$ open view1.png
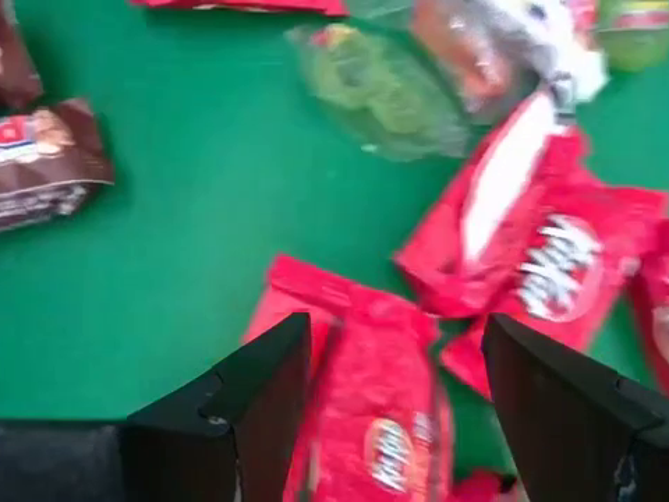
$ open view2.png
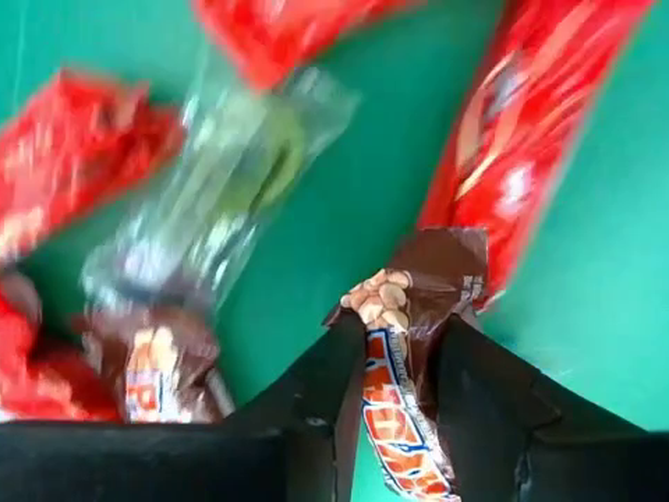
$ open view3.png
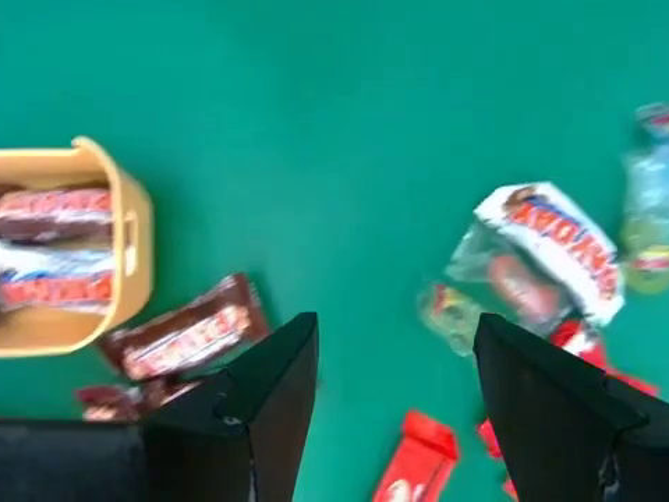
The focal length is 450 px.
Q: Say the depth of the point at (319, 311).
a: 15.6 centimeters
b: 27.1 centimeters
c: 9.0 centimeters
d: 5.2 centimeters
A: b
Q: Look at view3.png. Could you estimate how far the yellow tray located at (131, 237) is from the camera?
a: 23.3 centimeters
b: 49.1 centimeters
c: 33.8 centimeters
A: a
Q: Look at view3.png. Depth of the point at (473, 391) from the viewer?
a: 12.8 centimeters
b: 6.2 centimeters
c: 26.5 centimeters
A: c
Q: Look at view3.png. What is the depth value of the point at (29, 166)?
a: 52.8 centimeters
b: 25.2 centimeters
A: b
